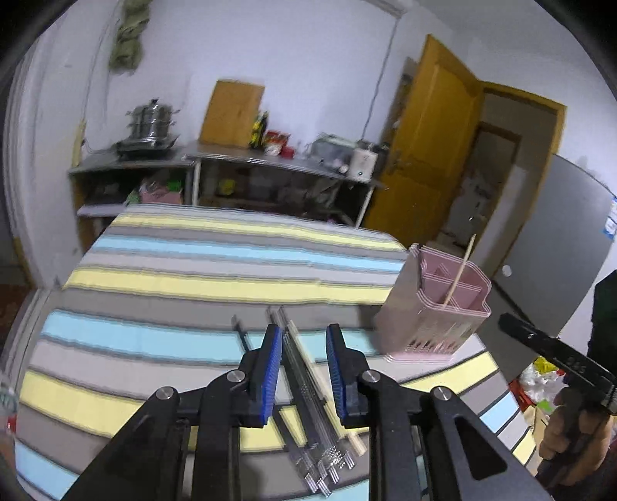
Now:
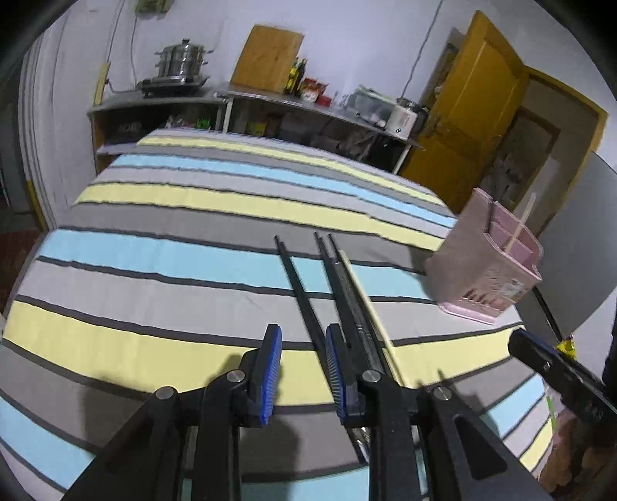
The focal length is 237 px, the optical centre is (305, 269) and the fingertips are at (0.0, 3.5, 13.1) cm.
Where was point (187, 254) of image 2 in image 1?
[163, 337]
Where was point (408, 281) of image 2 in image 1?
[354, 340]
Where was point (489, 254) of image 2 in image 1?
[422, 310]
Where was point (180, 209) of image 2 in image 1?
[155, 294]
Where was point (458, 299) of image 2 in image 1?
[404, 348]
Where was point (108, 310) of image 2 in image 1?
[108, 381]
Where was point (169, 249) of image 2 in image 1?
[149, 333]
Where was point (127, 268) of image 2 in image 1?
[119, 348]
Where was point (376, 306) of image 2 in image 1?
[320, 368]
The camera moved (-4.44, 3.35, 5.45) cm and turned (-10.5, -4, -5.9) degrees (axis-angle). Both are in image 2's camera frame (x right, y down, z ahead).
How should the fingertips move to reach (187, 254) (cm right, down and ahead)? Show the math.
Same point in image 1: (163, 337)
Lens distortion: too large to triangulate
Estimated depth ≈ 20.9 cm
Right of the camera ≈ -11.5 cm
Down from the camera ≈ -1.4 cm
Offset = (right, down, depth) - fingertips = (-11.5, -1.4, 20.9) - (0.0, 3.5, 13.1) = (-11.5, -4.9, 7.8) cm
Would the fingertips close on that exact spot? no
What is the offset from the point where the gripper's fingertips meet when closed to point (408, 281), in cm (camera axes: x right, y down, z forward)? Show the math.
Same point in image 1: (354, 340)
Lens distortion: too large to triangulate
Estimated depth ≈ 28.0 cm
Right of the camera ≈ 13.0 cm
Down from the camera ≈ 1.6 cm
Offset = (right, down, depth) - fingertips = (13.0, 1.6, 28.0) - (0.0, 3.5, 13.1) = (13.0, -1.9, 14.9) cm
Would the fingertips close on that exact spot? no
